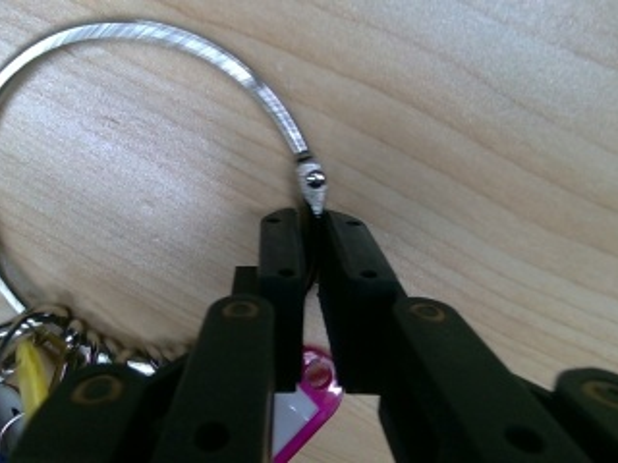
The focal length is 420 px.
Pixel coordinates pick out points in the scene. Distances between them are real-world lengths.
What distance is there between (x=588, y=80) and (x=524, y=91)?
1.4cm

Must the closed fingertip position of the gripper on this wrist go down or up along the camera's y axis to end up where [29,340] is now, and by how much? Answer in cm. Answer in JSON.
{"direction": "down", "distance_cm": 2.3}

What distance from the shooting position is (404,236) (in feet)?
0.364

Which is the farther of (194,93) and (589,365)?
(589,365)

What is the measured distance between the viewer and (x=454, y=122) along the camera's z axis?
0.100 metres

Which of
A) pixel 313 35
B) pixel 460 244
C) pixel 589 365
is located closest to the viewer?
pixel 313 35

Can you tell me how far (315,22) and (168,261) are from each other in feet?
0.221

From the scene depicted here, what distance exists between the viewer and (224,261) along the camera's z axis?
109 mm

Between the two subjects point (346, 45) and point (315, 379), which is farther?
point (315, 379)

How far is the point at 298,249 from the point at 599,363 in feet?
0.363

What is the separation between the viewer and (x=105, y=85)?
0.090 m

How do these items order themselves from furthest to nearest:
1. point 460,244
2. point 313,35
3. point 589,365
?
point 589,365, point 460,244, point 313,35

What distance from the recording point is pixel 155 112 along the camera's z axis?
0.305ft

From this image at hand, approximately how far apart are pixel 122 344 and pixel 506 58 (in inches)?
4.78

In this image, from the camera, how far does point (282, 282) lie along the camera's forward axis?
0.071 metres

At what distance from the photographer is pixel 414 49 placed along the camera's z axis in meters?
0.093

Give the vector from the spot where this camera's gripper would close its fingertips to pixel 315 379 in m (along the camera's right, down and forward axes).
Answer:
(0.003, 0.036, 0.007)

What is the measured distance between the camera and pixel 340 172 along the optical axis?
0.337 feet

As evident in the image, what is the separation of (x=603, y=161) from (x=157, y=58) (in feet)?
0.352

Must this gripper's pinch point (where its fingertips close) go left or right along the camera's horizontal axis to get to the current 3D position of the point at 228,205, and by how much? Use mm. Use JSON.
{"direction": "left", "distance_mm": 19}

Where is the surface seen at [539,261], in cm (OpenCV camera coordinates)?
(6.1, 0.8, 11.7)

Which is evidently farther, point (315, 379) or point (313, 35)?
point (315, 379)

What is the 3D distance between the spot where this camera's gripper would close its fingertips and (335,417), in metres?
0.058

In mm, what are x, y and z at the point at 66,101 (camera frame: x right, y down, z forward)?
(-55, -30, 90)

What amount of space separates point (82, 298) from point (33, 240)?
0.065ft

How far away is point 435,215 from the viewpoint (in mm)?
109

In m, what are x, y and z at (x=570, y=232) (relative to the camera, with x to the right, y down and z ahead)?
(0.067, 0.000, 0.114)
